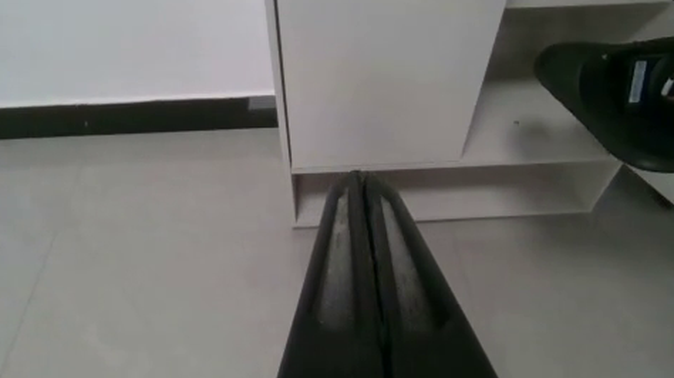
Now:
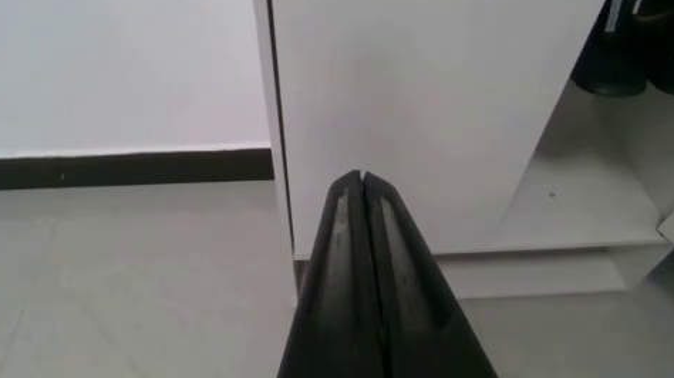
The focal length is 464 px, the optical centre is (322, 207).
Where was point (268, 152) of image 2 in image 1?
[272, 103]
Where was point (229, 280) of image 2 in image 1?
[238, 206]
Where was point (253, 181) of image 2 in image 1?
[257, 126]
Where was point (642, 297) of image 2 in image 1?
[600, 214]
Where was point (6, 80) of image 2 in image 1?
[42, 31]
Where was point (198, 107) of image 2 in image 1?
[208, 55]
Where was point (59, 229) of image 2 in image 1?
[86, 168]
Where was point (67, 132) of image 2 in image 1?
[93, 81]
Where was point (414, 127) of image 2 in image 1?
[390, 37]
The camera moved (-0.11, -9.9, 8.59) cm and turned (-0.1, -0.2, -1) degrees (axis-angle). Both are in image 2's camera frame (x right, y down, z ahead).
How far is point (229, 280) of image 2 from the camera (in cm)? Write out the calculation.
Match in image 1: (238, 206)
Lens distortion: small
Without the rotation = (238, 206) rotated by (0.1, 0.2, 1) degrees = (240, 204)
Parallax in y = 204 - 280 = -76 px
Pixels from centre = 204 - 207 = -3 px
Depth = (focal length · move down - pixels from centre · move ahead) / parallax = (464 · (-9.9) - (-3) · 8.59) / (-76) = (-4593.6 - (-25.77)) / (-76) = -4567.83 / (-76) = 60.1 cm
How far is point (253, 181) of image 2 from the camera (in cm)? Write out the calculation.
Match in image 1: (257, 126)
Lens distortion: small
Without the rotation = (257, 126) rotated by (0.1, 0.2, 1) degrees = (260, 124)
Parallax in y = 124 - 181 = -57 px
Pixels from centre = 124 - 207 = -83 px
Depth = (focal length · move down - pixels from centre · move ahead) / parallax = (464 · (-9.9) - (-83) · 8.59) / (-57) = (-4593.6 - (-712.97)) / (-57) = -3880.63 / (-57) = 68.1 cm
